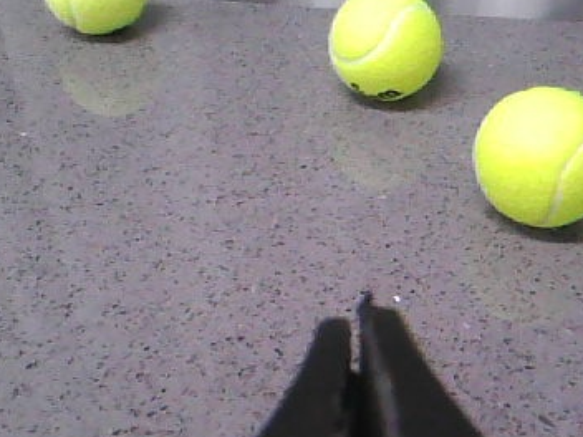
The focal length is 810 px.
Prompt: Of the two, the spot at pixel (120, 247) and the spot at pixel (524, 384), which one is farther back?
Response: The spot at pixel (120, 247) lies farther out.

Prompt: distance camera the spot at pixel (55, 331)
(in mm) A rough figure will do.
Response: The depth is 346 mm.

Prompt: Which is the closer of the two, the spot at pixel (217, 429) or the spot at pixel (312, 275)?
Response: Pretty sure it's the spot at pixel (217, 429).

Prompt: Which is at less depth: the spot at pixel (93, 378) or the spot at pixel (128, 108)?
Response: It looks like the spot at pixel (93, 378) is nearer.

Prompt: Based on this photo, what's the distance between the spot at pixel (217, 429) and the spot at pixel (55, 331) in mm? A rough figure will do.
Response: Around 86 mm, point to point.

